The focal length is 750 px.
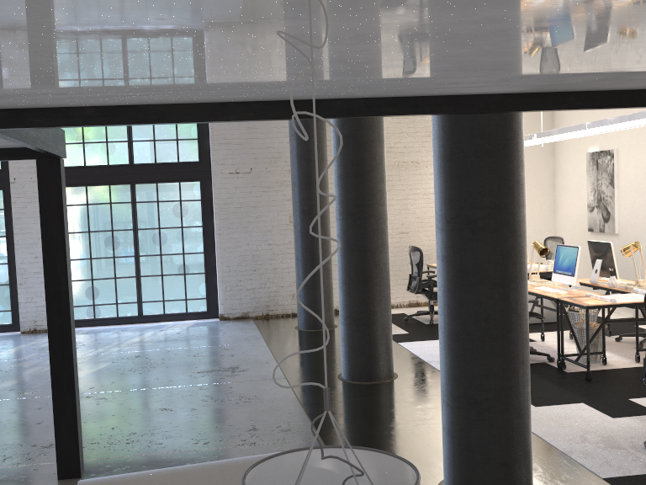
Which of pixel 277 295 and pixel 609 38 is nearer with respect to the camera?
pixel 609 38

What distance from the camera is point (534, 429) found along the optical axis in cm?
579

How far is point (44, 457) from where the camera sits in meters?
5.49

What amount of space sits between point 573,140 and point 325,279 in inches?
181

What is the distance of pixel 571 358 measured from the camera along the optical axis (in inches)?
321

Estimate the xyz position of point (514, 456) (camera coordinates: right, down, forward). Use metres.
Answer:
(1.11, 1.24, 4.39)

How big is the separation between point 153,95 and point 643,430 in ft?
15.0

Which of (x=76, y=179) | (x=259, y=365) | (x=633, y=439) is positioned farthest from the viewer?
(x=76, y=179)

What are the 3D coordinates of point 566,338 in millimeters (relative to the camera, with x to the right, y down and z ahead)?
(2957, 1163, 9250)

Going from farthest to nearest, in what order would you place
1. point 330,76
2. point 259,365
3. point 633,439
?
point 259,365
point 633,439
point 330,76

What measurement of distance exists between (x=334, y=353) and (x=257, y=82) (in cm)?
642

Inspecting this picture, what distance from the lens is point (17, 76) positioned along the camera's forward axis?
2.36 m

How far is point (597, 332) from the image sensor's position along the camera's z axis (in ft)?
24.3

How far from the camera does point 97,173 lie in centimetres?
1142

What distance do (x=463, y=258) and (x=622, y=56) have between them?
6.10 feet

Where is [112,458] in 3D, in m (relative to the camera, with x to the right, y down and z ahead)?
(-1.56, 1.59, 5.42)

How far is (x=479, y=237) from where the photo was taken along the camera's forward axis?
4.29 meters

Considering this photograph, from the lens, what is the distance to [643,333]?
346 inches

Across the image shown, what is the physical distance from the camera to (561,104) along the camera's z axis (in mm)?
3527

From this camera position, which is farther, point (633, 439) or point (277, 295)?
point (277, 295)

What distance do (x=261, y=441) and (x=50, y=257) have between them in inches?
83.6

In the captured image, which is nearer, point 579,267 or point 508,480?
point 508,480

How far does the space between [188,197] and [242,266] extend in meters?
1.40
